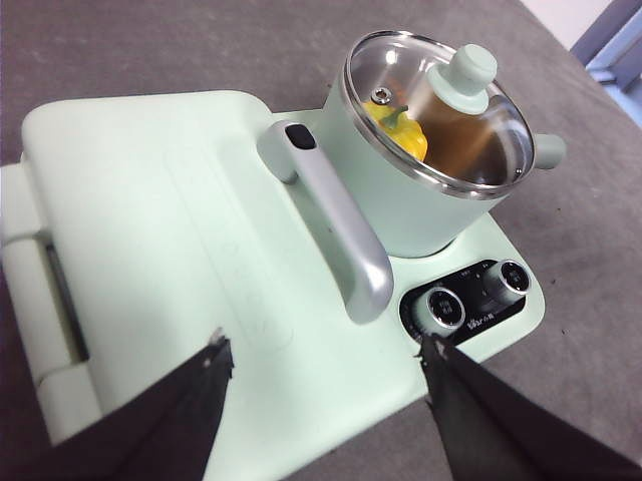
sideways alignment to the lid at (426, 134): Right 0.083 m
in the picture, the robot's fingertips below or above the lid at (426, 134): Below
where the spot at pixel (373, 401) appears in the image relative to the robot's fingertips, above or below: Below
